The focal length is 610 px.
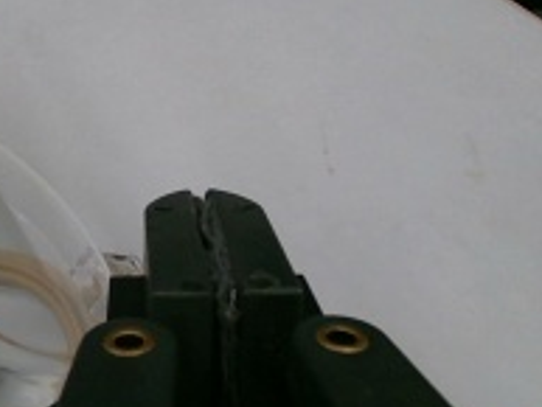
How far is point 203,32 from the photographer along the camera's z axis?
39.3cm

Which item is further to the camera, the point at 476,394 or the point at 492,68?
the point at 492,68

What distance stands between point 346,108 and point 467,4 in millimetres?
135

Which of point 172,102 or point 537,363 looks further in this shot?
point 172,102

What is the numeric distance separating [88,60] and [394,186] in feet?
0.642

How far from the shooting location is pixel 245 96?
14.11 inches

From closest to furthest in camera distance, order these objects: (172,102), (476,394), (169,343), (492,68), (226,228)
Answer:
(169,343)
(226,228)
(476,394)
(172,102)
(492,68)

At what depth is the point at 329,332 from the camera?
0.074 m

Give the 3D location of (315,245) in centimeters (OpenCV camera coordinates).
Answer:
(1.9, 2.0, 29.8)

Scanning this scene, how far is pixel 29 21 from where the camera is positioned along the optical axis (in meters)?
0.387

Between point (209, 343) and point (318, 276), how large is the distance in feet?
0.696

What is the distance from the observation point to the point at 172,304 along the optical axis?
77 millimetres

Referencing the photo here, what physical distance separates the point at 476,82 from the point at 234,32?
5.74 inches

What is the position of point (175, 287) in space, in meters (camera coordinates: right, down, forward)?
(-0.013, 0.011, 0.079)

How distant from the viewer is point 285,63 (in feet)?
1.247

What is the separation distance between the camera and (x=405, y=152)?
34.1 centimetres

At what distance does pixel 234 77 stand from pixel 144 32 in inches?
2.84

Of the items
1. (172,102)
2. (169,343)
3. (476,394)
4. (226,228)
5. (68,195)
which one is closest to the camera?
(169,343)

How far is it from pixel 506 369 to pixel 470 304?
0.030 m

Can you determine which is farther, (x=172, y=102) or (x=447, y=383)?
(x=172, y=102)

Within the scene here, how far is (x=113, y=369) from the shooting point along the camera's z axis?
0.064 metres

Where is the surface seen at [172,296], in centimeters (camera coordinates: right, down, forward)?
(-1.3, 1.2, 7.7)

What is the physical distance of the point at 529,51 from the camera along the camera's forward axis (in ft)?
1.325
